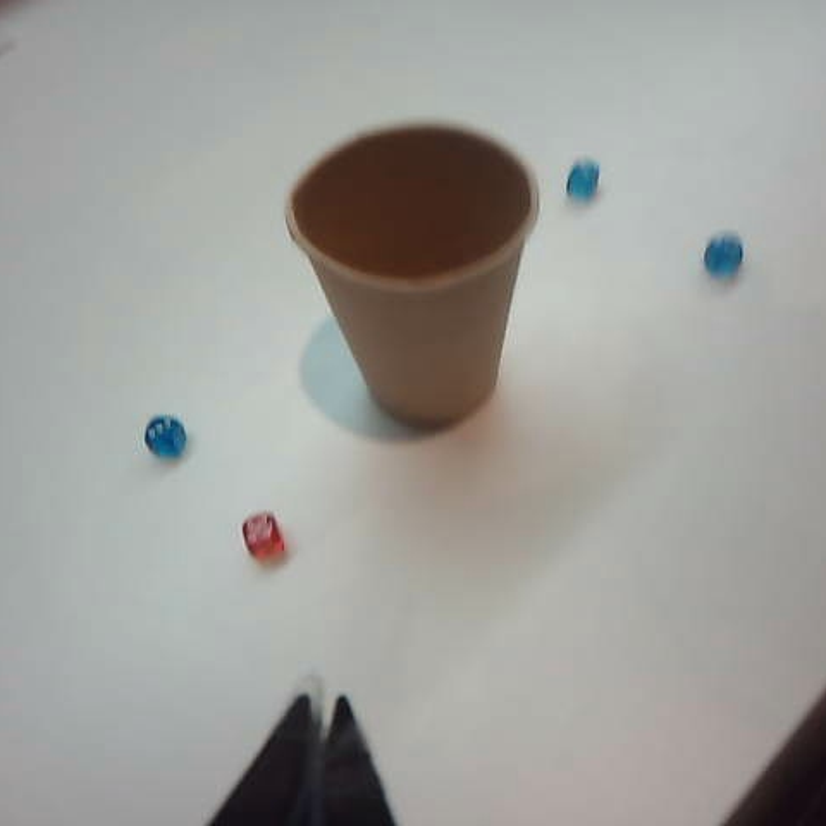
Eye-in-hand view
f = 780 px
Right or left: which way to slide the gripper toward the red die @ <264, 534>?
left

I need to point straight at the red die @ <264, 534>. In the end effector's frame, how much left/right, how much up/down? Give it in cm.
left by 3.7 / down by 8.7

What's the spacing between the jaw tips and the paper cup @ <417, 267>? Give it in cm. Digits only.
22.1

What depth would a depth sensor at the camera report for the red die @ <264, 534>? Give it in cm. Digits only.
26.8

